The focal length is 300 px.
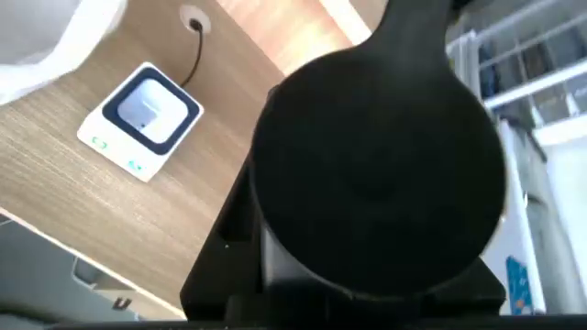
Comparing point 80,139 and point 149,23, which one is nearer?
point 80,139

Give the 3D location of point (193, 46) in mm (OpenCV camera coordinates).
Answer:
(-176, -209, 533)

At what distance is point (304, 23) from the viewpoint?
1.794 feet

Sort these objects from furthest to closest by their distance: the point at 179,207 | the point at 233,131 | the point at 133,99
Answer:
the point at 233,131 → the point at 179,207 → the point at 133,99

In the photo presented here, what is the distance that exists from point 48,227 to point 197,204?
0.18 meters

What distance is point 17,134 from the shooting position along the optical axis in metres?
0.33

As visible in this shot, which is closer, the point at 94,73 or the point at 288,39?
the point at 94,73

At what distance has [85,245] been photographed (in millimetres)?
343

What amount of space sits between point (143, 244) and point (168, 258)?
37 millimetres

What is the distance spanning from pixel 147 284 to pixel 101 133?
0.19 meters

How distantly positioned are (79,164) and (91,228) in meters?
0.08

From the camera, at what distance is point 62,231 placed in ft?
1.09

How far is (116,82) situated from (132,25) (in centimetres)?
10.9

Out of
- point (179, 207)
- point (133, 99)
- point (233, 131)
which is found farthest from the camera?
point (233, 131)

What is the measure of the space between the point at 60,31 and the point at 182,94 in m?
0.16

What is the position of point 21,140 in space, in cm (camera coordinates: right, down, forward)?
(-29.9, -2.6, 32.8)

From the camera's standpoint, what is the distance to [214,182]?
1.583ft

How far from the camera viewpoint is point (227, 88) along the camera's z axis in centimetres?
55.9

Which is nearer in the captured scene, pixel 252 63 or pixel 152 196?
pixel 152 196

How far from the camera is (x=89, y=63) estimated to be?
0.40 m

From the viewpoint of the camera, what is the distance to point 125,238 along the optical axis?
0.37m

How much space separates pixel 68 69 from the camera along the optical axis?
299mm

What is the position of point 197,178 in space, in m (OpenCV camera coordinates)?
(-0.148, 0.022, 0.465)
